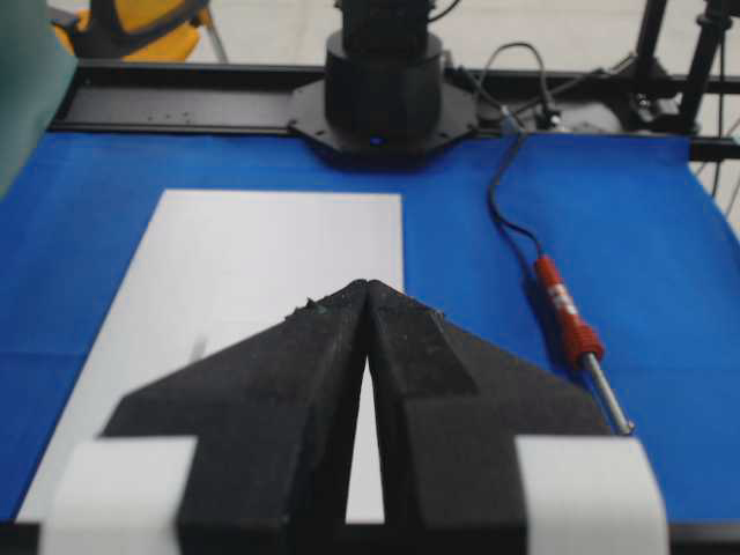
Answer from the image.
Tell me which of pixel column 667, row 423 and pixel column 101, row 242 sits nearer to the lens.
pixel column 667, row 423
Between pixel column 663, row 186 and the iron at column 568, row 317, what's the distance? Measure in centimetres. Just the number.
26.9
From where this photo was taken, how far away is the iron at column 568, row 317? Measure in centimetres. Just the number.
52.3
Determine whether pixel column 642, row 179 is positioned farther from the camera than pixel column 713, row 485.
Yes
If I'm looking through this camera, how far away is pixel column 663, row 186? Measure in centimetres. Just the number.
71.6
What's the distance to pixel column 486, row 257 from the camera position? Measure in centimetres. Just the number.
61.7
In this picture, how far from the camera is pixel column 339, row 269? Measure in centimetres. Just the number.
59.8
